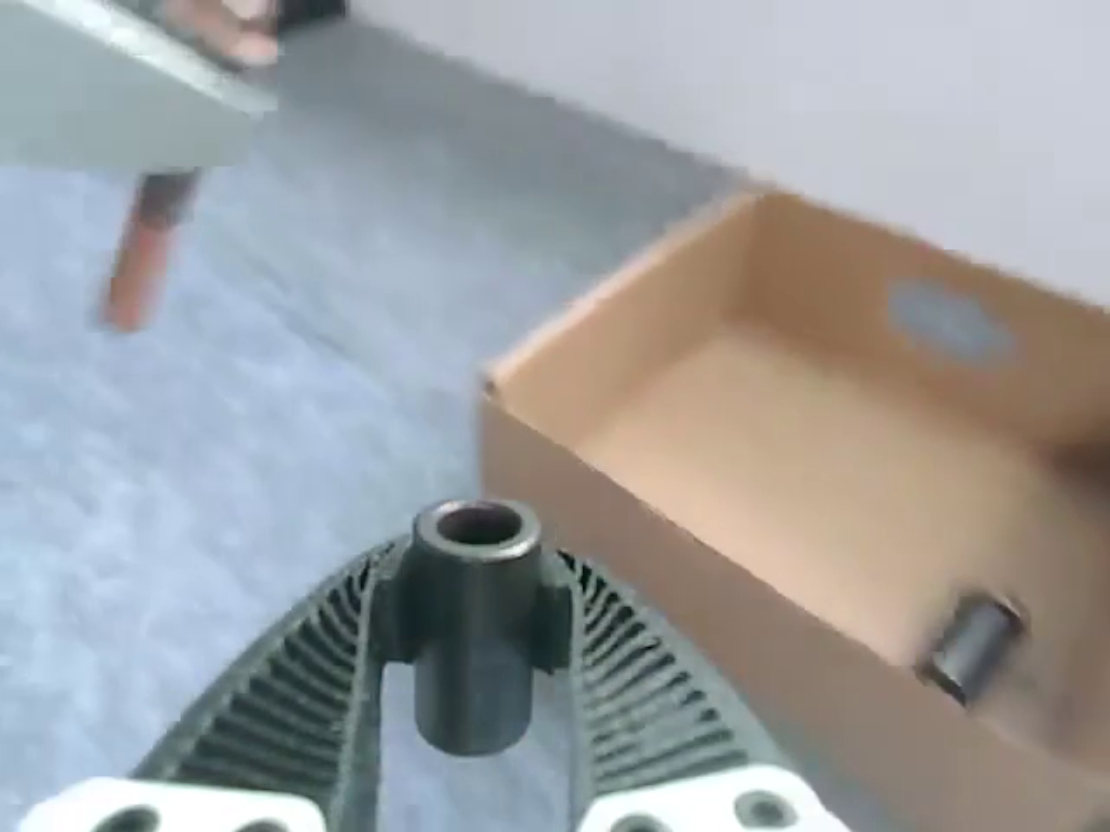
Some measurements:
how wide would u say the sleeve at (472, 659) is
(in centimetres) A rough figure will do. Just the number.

2

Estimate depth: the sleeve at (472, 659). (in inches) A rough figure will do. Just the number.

4

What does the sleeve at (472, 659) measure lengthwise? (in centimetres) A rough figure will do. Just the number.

4

